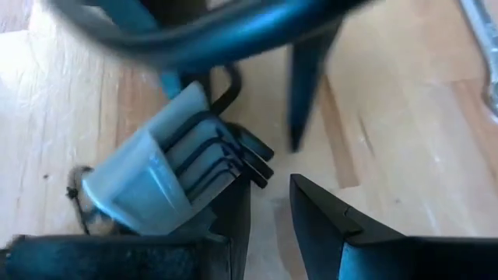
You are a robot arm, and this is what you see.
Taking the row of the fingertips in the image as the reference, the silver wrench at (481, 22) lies above it.
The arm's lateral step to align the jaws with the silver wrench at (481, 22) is 12.1 centimetres to the right.
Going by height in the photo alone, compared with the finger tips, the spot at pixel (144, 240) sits lower.
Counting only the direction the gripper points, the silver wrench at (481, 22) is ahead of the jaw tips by 6.1 centimetres.
